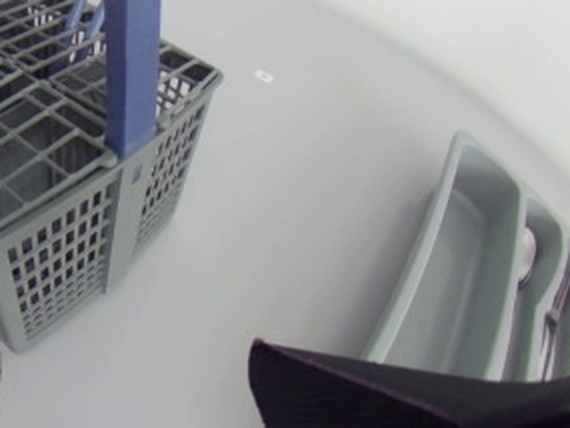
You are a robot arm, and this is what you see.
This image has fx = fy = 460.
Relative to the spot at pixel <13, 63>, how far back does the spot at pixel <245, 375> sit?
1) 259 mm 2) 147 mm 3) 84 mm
3) 84 mm
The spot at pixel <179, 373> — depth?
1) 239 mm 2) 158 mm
1) 239 mm
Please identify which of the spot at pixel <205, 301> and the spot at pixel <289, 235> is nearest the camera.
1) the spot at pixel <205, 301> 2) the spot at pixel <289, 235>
1) the spot at pixel <205, 301>
